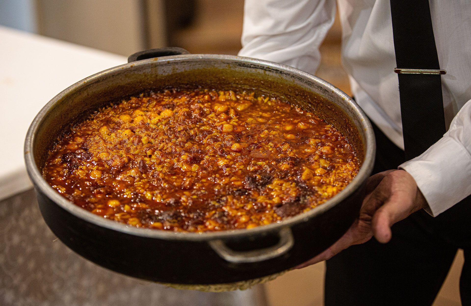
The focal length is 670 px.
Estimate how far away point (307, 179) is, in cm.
88.0
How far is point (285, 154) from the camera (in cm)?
93.2
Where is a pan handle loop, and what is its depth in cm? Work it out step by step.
Pixel: (255, 253)
Edge pixels: (218, 254), (294, 243)
Apparent size = sqrt((294 - 218)^2 + (254 - 243)^2) = 77 px
Physical size ≈ 8.3 cm
Distance = focal length * physical size / apparent size = 670 * 8.3 / 77 = 72.2 cm
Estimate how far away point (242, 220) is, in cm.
81.4
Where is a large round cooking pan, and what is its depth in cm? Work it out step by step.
Pixel: (194, 246)
Edge pixels: (29, 172), (369, 175)
Apparent size = sqrt((369 - 29)^2 + (175 - 172)^2) = 340 px
Physical size ≈ 40.1 cm
Distance = focal length * physical size / apparent size = 670 * 40.1 / 340 = 79.0 cm
